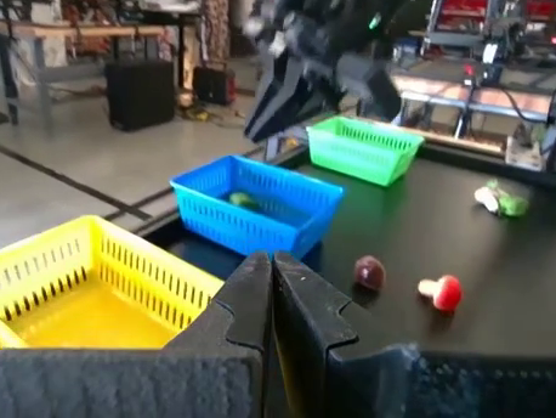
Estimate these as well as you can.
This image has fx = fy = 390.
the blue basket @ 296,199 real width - 160mm.
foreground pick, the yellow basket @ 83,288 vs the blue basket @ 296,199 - The yellow basket.
